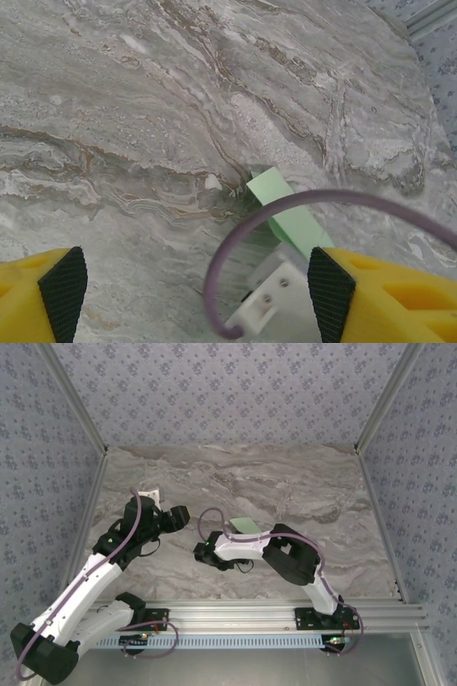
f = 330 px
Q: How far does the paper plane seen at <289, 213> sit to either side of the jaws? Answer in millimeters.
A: right: 94 millimeters
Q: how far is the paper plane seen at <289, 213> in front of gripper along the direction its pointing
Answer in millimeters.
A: 201 millimeters
